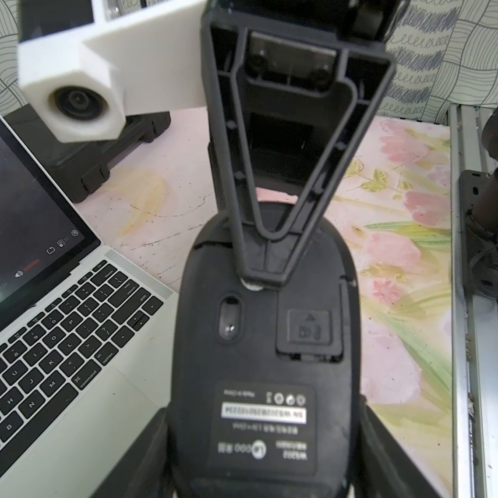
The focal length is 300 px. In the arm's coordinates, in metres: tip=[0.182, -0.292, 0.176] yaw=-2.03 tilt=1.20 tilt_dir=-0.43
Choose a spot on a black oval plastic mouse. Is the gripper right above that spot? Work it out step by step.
Black oval plastic mouse: at (266, 364)
Spot straight below the gripper: (262, 422)
Gap right in the image ≈ 0.003 m
Gap up in the image ≈ 0.006 m
Image right, in the arm's axes = (cos(yaw), sin(yaw)) = (cos(-2.03), sin(-2.03)) = (-0.443, -0.896)
Image up, in the arm's axes = (-sin(yaw), cos(yaw)) = (0.896, -0.443)
Move = gap right × image right + gap up × image up = 0.003 × (-0.443, -0.896) + 0.006 × (0.896, -0.443) = (0.004, -0.005) m
Goal = tip + move = (0.182, -0.292) + (0.004, -0.005) = (0.186, -0.297) m
Distance to move = √(0.004² + (-0.005)²) = 0.006 m
Lined up (within 0.02 m)? 0.006 < 0.02, so yes
